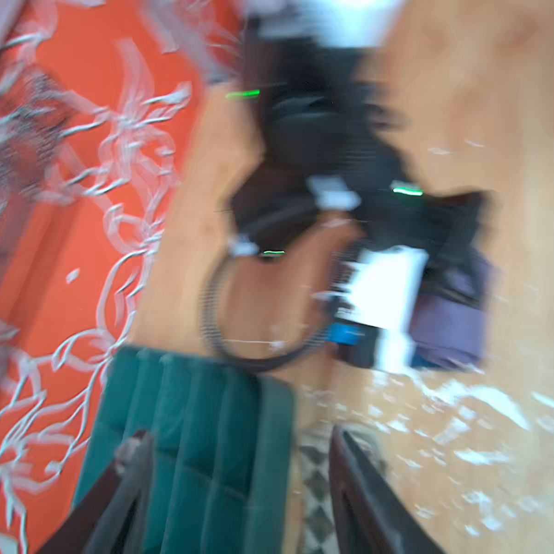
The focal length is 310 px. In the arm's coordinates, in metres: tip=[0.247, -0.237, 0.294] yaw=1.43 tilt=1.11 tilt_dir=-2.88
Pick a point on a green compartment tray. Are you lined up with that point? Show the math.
Green compartment tray: at (238, 439)
Spot straight below the gripper: (420, 447)
Offset right in the image ~ -0.184 m
Offset up in the image ~ 0.010 m
Image right, in the arm's axes = (cos(yaw), sin(yaw)) = (cos(1.43), sin(1.43)) = (0.140, 0.990)
Image up, in the arm's axes = (-sin(yaw), cos(yaw)) = (-0.990, 0.140)
Move = offset right * image right + offset up * image up = -0.184 * (0.140, 0.990) + 0.010 * (-0.990, 0.140) = (-0.036, -0.181) m
Target = tip + move = (0.247, -0.237) + (-0.036, -0.181) = (0.211, -0.418) m
Distance to move = sqrt((-0.036)**2 + (-0.181)**2) = 0.185 m
Lined up (within 0.02 m)? 0.185 >= 0.02, so no
